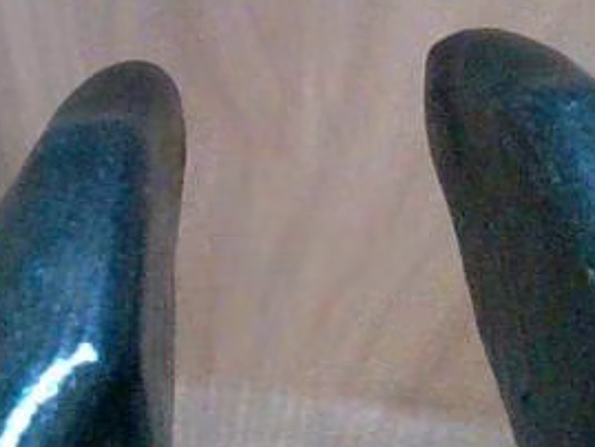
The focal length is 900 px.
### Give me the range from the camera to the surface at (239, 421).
Around 19.3 inches.

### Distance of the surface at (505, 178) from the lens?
Around 2.9 inches.

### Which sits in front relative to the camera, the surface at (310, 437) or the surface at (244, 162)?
The surface at (244, 162).

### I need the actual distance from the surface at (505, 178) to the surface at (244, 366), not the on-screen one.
Around 14.7 inches.

